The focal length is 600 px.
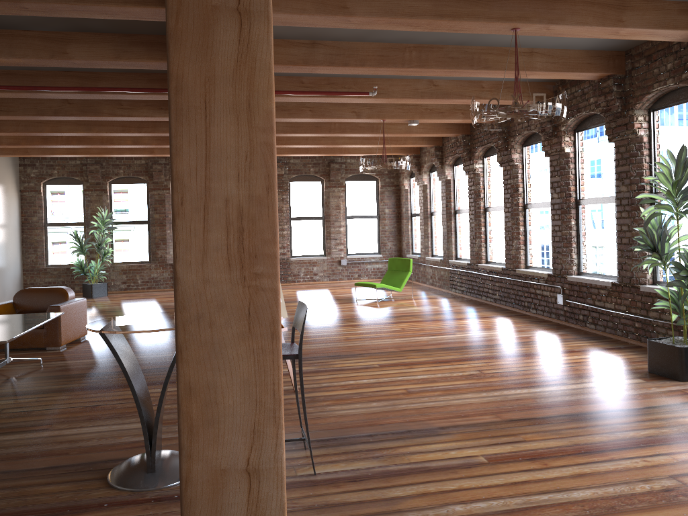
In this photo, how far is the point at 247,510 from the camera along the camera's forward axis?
5.48 feet

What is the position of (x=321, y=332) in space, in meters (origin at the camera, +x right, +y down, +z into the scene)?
(-0.31, 1.41, 8.21)

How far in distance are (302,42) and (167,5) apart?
469cm

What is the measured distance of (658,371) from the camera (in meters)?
5.49

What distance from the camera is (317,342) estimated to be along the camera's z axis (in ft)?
24.7

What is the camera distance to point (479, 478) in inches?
133

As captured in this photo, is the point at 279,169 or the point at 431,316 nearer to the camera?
the point at 431,316

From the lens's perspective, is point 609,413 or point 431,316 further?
point 431,316

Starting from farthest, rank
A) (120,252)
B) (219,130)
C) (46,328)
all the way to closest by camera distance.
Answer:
(120,252) > (46,328) > (219,130)

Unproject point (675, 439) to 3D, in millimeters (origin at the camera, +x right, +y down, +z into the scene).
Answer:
(2174, 1368, 3903)

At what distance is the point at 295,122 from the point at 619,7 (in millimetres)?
6247

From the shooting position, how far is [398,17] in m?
4.81

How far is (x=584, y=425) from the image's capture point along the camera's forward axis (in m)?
4.21

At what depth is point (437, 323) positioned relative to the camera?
8.71 meters

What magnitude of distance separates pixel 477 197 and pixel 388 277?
7.88 feet

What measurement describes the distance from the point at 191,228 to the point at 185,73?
427mm

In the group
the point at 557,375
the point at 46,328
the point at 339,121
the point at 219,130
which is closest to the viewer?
the point at 219,130

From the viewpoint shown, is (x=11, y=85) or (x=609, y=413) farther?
(x=11, y=85)

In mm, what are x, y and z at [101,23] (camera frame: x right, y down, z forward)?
(-2236, -1907, 5493)

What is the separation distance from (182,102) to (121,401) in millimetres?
4219

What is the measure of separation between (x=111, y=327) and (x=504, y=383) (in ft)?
11.5

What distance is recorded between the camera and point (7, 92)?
22.7ft

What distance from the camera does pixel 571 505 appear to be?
303 centimetres
